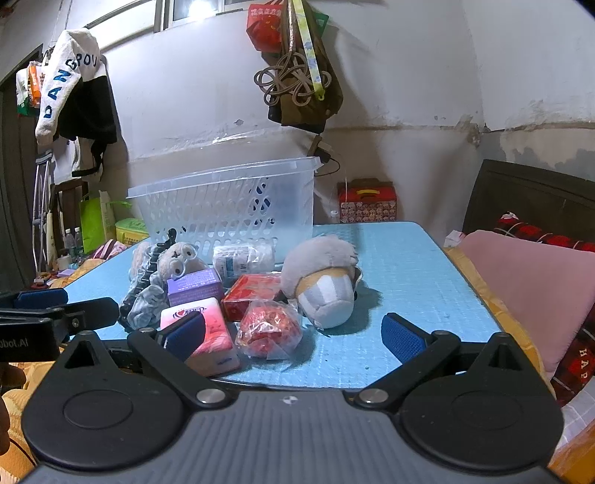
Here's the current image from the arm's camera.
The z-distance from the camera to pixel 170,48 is 100.3 centimeters.
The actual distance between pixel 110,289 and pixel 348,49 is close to 126.9 centimeters.
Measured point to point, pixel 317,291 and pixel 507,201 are 109.8 centimeters apart.
